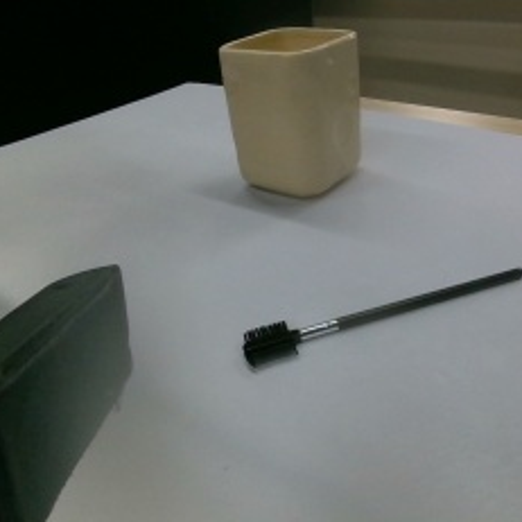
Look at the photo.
Work out how far the dark-handled comb brush at (x=272, y=340) is from the cup at (x=290, y=66). Give it in centimetres.
18.0
Depth check: which is nearer the camera, the dark-handled comb brush or the cup?
dark-handled comb brush
Teleop here, how wide is the cup so I can set the jaws (centimetres)?
9.7
Need to know how long the cup is before moving on. Give it in centimetres.
13.7
